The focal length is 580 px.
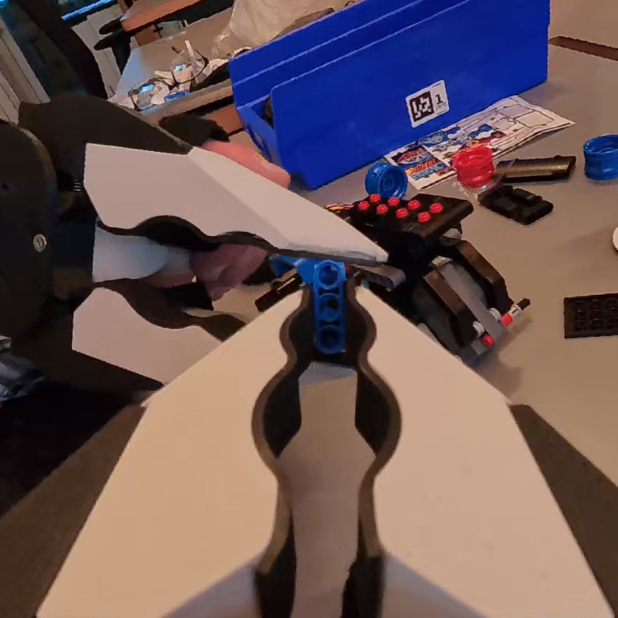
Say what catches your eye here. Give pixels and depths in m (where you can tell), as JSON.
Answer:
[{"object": "blue bin", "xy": [400, 59], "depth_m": 0.528}, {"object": "partly built black model", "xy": [445, 255]}]

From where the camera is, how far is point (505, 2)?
1.741 feet

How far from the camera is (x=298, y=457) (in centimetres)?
30.1

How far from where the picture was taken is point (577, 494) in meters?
0.08

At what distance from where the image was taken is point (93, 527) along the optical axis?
73 millimetres

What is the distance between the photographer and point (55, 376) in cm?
20.7

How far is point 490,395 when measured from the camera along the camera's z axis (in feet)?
0.31

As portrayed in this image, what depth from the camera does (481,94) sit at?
1.881ft
